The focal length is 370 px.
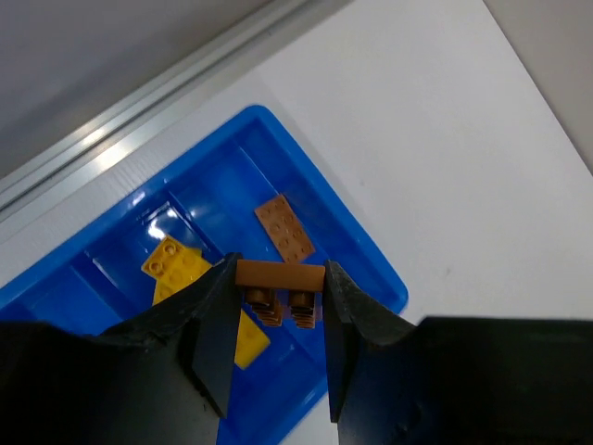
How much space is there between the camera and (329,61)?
0.376 metres

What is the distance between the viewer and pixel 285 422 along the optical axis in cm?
25.4

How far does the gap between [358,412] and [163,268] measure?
23.1 centimetres

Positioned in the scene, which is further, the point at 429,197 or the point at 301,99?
the point at 429,197

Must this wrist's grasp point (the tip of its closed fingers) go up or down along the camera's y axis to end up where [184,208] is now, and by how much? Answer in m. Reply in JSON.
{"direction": "up", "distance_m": 0.032}

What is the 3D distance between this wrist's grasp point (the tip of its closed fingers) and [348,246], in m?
0.158

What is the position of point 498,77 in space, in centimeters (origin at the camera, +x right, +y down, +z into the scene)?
(25.1, -18.4, 44.7)

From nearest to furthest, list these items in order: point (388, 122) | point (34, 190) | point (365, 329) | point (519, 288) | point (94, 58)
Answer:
point (365, 329)
point (94, 58)
point (34, 190)
point (388, 122)
point (519, 288)

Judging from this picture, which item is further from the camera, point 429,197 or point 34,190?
point 429,197

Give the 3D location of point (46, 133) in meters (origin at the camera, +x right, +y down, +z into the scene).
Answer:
(-0.209, -0.077, 0.301)

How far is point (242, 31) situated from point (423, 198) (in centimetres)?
26.2

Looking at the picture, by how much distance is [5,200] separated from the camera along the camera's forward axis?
0.950ft

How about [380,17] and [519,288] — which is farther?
[519,288]

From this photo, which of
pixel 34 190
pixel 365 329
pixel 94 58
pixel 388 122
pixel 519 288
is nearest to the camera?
pixel 365 329

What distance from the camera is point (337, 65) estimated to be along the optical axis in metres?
0.379

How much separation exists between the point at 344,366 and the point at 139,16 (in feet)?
0.986

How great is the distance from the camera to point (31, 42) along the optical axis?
0.223 m

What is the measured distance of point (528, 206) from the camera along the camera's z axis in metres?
0.447

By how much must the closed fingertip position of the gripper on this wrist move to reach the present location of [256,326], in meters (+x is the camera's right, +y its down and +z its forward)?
(-0.026, 0.064, 0.142)

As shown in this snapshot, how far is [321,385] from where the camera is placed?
0.264 meters

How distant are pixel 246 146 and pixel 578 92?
0.427m

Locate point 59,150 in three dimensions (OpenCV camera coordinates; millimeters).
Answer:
(-203, -65, 309)

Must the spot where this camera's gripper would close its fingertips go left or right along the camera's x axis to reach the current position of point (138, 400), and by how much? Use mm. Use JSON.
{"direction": "left", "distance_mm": 19}

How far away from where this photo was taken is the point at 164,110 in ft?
1.096

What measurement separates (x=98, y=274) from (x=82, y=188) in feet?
0.240

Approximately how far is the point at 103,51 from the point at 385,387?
31.7 cm

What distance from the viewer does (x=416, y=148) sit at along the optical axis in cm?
40.2
